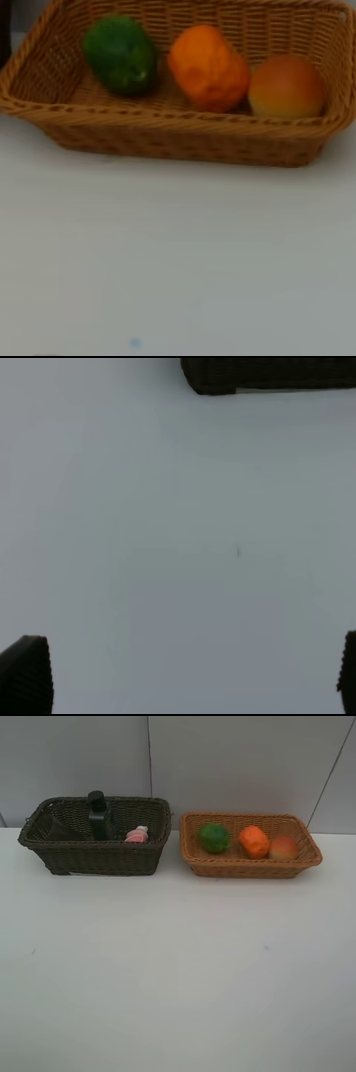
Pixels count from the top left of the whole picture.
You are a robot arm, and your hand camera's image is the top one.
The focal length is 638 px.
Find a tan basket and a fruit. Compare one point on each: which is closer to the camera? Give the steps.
Tan basket: pixel (175, 138), depth ≈ 48.2 cm
Fruit: pixel (120, 53), depth ≈ 53.3 cm
Comparison: 48.2 < 53.3
Answer: tan basket
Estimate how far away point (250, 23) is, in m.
0.573
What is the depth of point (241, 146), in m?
0.481
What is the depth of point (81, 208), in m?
0.476
